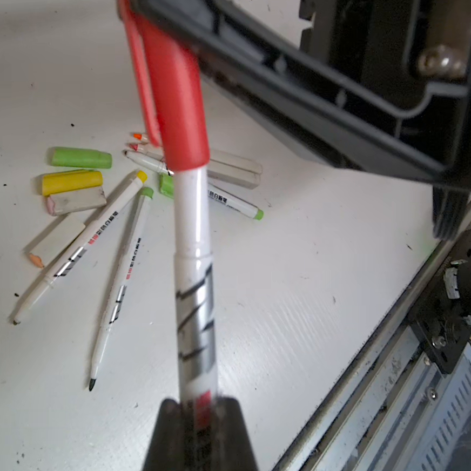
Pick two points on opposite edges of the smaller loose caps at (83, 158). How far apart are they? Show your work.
Actual size ≈ 4.4 cm
Edge pixels: (48, 155), (112, 161)
Apparent size = √((112 - 48)² + (161 - 155)²) = 64 px
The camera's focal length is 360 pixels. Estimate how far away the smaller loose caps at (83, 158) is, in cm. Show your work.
Depth = focal length · actual size / apparent size = 360 · 4.4 / 64 = 24.8 cm
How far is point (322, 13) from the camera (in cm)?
10.7
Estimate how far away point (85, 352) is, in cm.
23.4
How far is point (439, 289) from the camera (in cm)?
40.6
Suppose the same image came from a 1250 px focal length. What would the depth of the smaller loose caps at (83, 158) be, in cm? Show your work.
Depth = focal length · actual size / apparent size = 1250 · 4.4 / 64 = 85.9 cm
